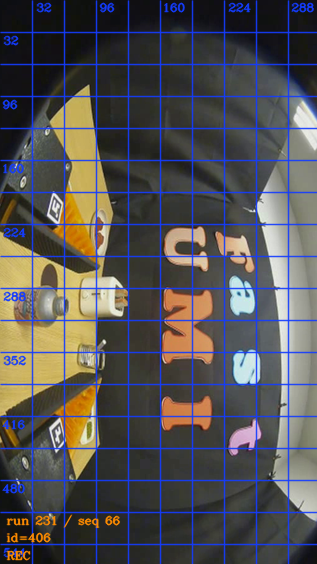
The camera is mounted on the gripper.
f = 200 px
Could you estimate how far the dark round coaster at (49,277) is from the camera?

0.473 meters

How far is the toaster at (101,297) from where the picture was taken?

0.674 meters

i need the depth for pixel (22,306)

0.299 meters

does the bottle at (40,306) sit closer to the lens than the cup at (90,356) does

Yes

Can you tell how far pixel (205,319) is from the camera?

0.959 meters

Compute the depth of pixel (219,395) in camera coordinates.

0.818 meters

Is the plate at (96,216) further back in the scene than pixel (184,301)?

No

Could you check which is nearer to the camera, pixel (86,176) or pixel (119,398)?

Pixel (86,176)

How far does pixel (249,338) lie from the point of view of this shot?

0.928 meters

